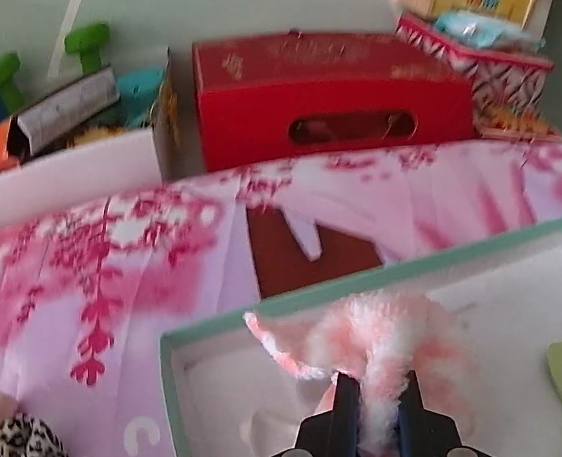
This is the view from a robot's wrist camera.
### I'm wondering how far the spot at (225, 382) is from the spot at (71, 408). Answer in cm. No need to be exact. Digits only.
9

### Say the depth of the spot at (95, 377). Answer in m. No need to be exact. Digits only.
0.19

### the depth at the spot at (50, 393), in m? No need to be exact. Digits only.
0.18

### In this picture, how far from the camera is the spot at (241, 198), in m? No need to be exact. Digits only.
0.30

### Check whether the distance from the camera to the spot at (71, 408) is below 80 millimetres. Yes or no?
no

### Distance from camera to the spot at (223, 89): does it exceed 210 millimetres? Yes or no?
yes

